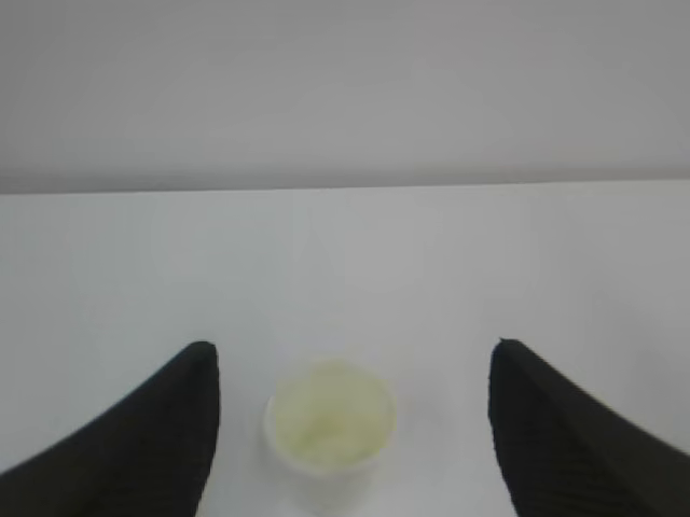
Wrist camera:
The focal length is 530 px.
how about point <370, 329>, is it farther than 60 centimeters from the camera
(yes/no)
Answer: no
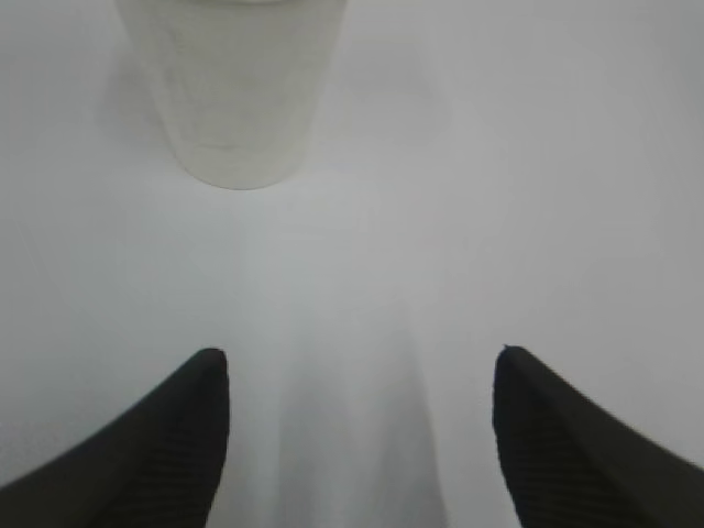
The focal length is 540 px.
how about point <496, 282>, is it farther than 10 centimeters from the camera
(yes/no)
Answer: yes
